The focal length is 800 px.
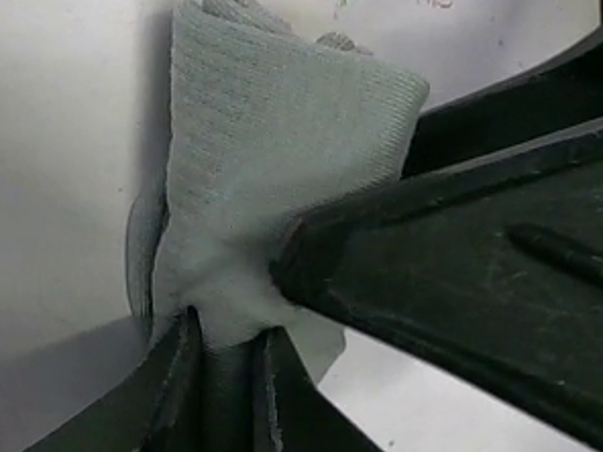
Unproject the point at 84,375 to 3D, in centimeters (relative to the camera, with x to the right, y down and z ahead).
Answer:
(-4.0, 2.8, 14.6)

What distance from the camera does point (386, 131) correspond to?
14.3 centimetres

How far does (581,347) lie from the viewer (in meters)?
0.120

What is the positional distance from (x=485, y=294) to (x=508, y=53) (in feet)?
0.532

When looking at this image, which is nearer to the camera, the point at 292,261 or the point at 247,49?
the point at 292,261

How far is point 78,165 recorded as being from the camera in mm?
140

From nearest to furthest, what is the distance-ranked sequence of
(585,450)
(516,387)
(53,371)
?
(516,387) → (53,371) → (585,450)

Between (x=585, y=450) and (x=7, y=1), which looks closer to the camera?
(x=7, y=1)

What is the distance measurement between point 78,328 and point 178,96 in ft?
0.152

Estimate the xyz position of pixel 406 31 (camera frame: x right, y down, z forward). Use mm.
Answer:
(28, -52, 215)

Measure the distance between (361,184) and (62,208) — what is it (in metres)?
0.053

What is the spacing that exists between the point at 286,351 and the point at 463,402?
6.18 inches

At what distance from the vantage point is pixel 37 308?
0.447ft

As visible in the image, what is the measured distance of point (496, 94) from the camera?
17.5 cm

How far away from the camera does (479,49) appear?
247 millimetres

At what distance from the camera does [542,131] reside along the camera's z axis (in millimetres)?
178

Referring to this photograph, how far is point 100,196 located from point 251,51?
0.124 feet

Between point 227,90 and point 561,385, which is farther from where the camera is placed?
point 227,90

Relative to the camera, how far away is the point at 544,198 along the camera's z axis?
116mm

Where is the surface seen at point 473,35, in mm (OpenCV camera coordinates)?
(52, -57, 243)

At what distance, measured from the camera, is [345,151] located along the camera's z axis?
143mm

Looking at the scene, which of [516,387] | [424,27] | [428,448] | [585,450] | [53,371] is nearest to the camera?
[516,387]
